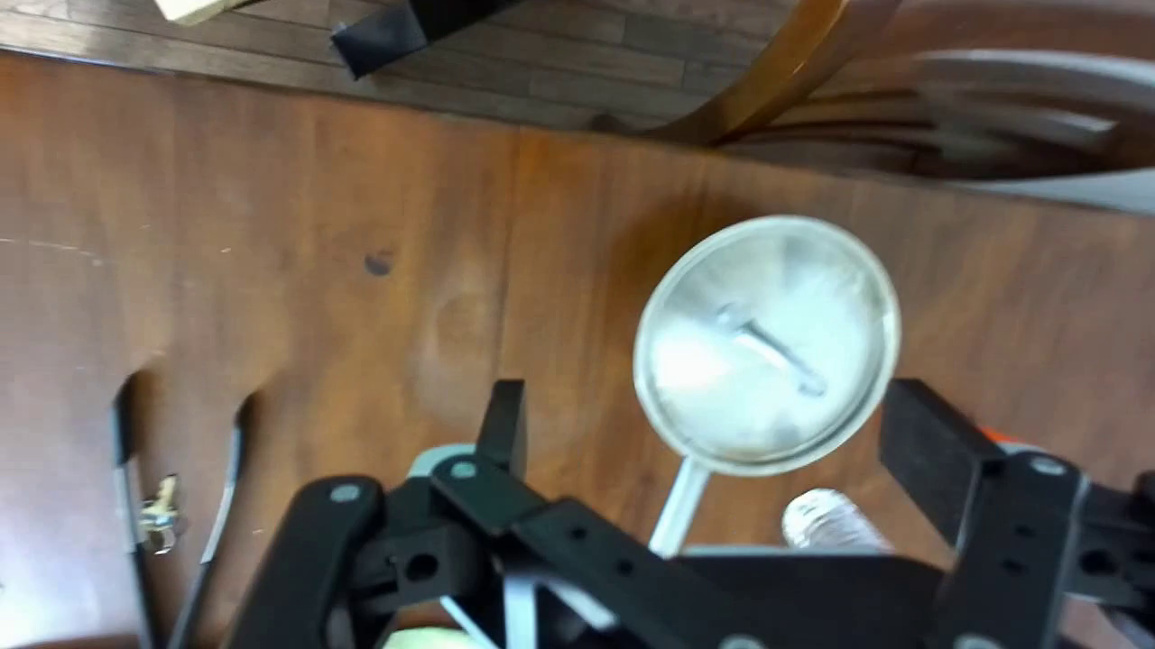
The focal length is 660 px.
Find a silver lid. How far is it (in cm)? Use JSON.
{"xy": [768, 330], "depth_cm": 47.6}
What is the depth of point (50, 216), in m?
0.465
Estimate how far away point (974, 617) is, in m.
0.073
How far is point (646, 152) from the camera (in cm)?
50.5
